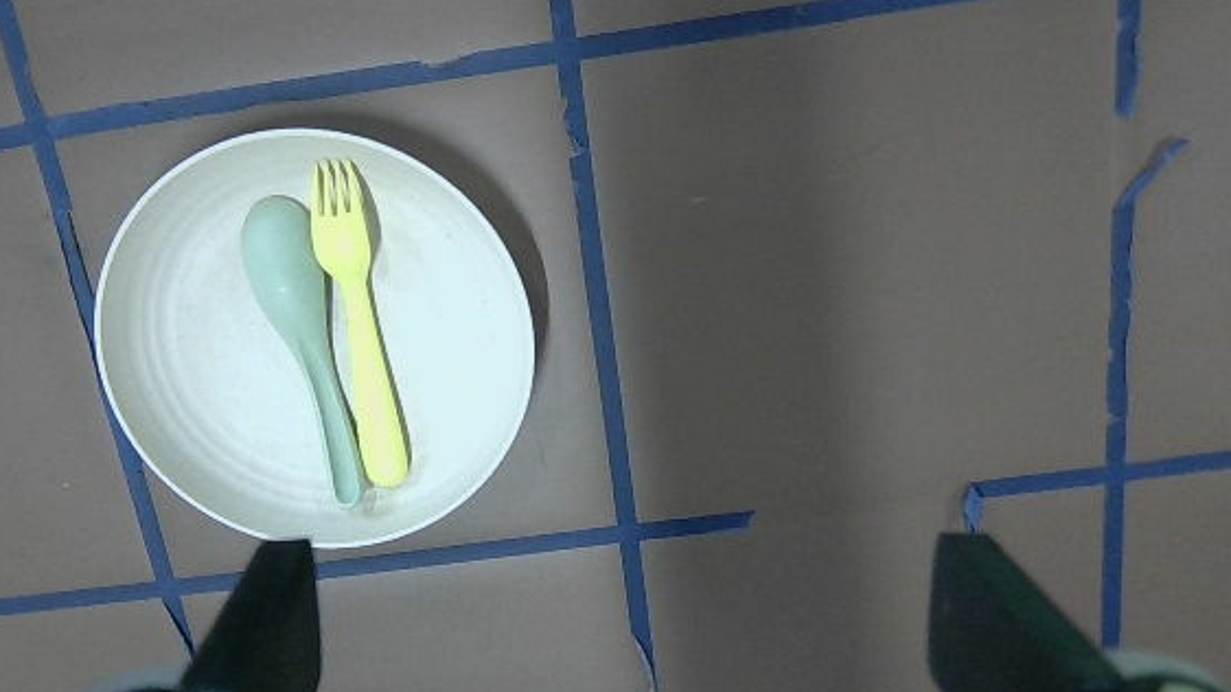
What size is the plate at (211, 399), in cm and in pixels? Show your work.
Real size ≈ 19.5 cm
Edges: (95, 338), (533, 338)
Size in the image = 533 − 95 = 438 px
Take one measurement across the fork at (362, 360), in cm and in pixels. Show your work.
Real size ≈ 15.4 cm
Edges: (328, 160), (384, 485)
Size in the image = √((384 − 328)² + (485 − 160)²) = 330 px
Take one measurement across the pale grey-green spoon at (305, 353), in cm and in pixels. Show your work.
Real size ≈ 14.8 cm
Edges: (266, 197), (343, 505)
Size in the image = √((343 − 266)² + (505 − 197)²) = 317 px
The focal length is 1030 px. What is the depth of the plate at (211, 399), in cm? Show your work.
Depth = focal length × real size / size in the image = 1030 × 19.5 / 438 = 45.9 cm
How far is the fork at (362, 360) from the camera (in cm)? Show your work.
Depth = focal length × real size / size in the image = 1030 × 15.4 / 330 = 48.1 cm
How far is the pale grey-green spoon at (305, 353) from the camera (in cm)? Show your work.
Depth = focal length × real size / size in the image = 1030 × 14.8 / 317 = 48.1 cm
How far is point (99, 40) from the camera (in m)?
0.442
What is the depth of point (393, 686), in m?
0.537
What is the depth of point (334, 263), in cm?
45.4
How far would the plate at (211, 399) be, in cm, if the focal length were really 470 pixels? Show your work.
Depth = focal length × real size / size in the image = 470 × 19.5 / 438 = 20.9 cm
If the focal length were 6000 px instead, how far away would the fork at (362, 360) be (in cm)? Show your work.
Depth = focal length × real size / size in the image = 6000 × 15.4 / 330 = 280.0 cm
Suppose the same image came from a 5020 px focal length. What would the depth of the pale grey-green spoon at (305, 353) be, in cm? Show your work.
Depth = focal length × real size / size in the image = 5020 × 14.8 / 317 = 234.4 cm
